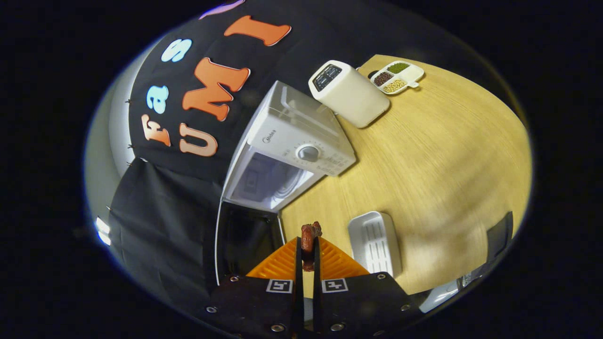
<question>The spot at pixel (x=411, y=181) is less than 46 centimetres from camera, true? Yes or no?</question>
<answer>Yes</answer>
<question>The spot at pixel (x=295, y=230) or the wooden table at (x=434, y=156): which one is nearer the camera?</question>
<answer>The wooden table at (x=434, y=156)</answer>
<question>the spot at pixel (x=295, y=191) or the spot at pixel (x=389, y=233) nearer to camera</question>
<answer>The spot at pixel (x=389, y=233)</answer>
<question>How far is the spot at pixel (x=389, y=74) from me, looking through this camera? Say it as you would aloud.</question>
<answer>Twenty-nine centimetres</answer>
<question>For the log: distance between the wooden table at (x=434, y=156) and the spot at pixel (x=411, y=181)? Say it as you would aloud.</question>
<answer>Seven centimetres</answer>
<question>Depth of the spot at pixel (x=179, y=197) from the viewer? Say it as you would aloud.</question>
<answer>Eighty-five centimetres</answer>
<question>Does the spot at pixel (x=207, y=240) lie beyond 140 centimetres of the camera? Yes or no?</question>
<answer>No</answer>
